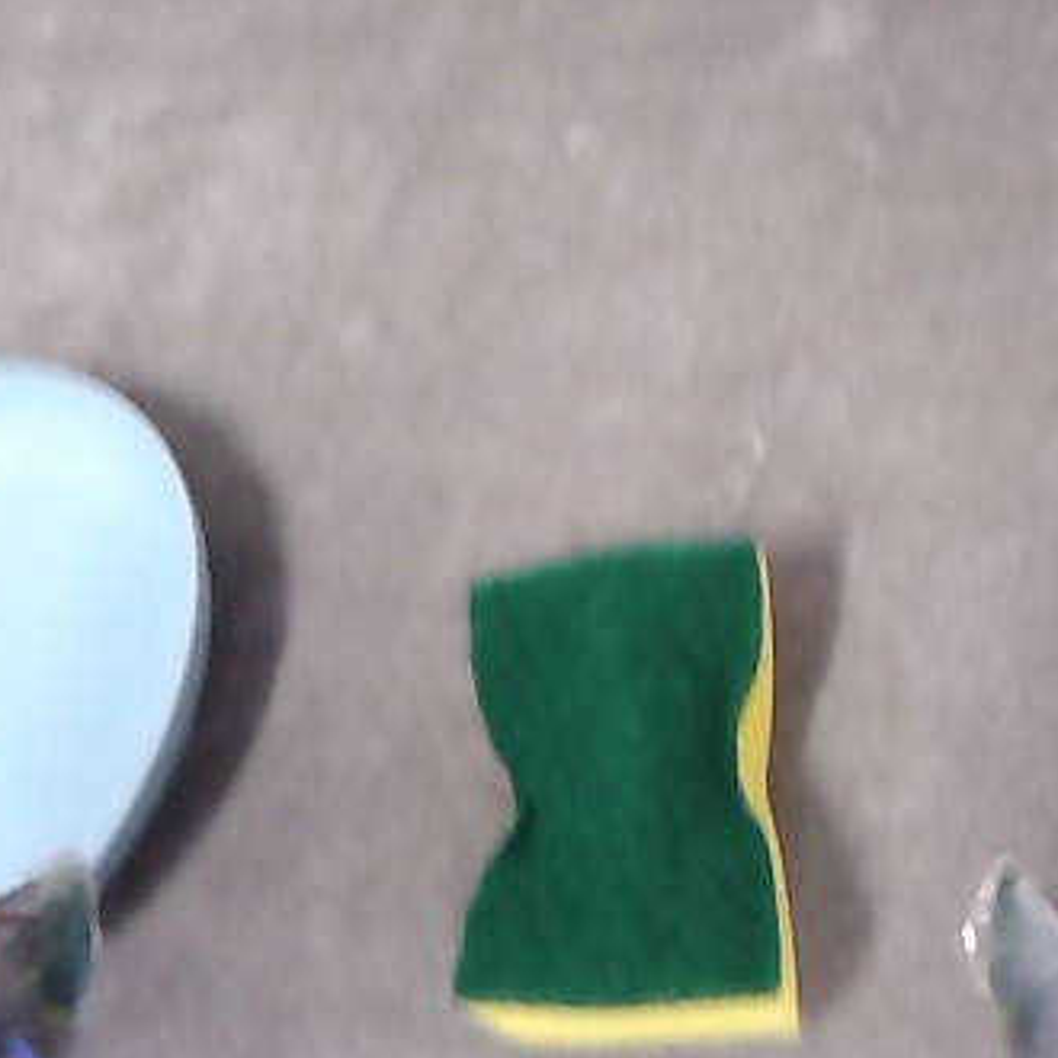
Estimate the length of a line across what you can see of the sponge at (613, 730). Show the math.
Actual size ≈ 10.1 cm
Endpoints: (604, 552), (629, 1042)
Size in the image = √((629 - 604)² + (1042 - 552)²) = 491 px
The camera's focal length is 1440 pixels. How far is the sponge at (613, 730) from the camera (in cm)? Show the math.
Depth = focal length · actual size / size in the image = 1440 · 10.1 / 491 = 29.6 cm
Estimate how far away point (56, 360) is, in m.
0.461
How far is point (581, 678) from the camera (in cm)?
30.3
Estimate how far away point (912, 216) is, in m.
0.359
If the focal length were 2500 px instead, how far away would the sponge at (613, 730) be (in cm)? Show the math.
Depth = focal length · actual size / size in the image = 2500 · 10.1 / 491 = 51.4 cm
